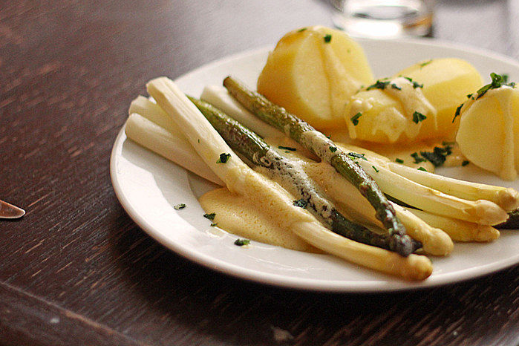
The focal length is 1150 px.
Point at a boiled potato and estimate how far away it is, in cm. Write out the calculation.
Location: (413, 102)
Opposite edges: (349, 128), (480, 76)
Size in pixels = √((480 − 349)² + (128 − 76)²) = 141 px
Actual size ≈ 7.6 cm
Depth = focal length × actual size ÷ size in pixels = 1150 × 7.6 ÷ 141 = 62.0 cm
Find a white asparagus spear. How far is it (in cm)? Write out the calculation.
Location: (314, 168)
Opposite edges: (127, 124), (452, 242)
Size in pixels = √((452 − 127)² + (242 − 124)²) = 346 px
Actual size ≈ 17.3 cm
Depth = focal length × actual size ÷ size in pixels = 1150 × 17.3 ÷ 346 = 57.5 cm
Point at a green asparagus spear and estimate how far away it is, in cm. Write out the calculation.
Location: (286, 175)
Opposite edges: (188, 96), (386, 248)
Size in pixels = √((386 − 188)² + (248 − 96)²) = 250 px
Actual size ≈ 12.5 cm
Depth = focal length × actual size ÷ size in pixels = 1150 × 12.5 ÷ 250 = 57.5 cm
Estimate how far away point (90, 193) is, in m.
0.626
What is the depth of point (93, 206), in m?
0.615
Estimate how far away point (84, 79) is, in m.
0.750
